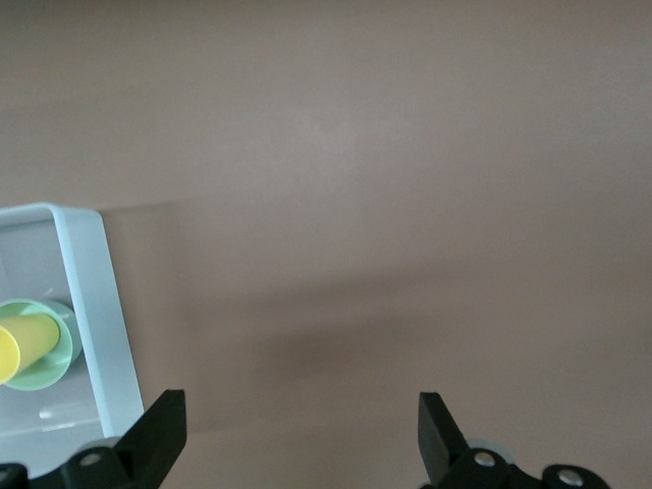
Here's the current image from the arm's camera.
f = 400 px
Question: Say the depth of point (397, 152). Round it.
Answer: 21 inches

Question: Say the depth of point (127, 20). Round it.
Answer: 20 inches

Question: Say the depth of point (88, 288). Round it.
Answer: 19 inches

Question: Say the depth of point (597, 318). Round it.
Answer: 22 inches

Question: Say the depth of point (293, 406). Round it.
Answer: 23 inches

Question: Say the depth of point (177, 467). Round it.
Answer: 23 inches

